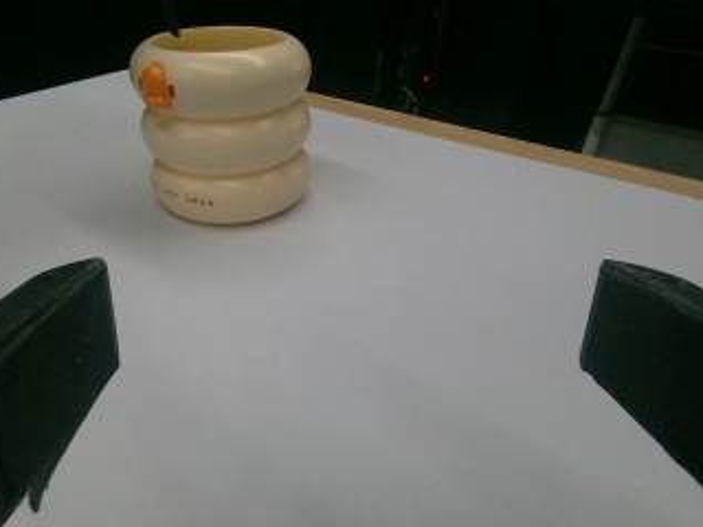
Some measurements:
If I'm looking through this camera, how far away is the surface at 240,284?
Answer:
24.2 centimeters.
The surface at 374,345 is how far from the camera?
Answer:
21.3 centimeters.
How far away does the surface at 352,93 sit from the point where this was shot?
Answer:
167.2 centimeters.
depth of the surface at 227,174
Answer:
26.5 centimeters.
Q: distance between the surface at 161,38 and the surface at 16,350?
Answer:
26.6 centimeters.
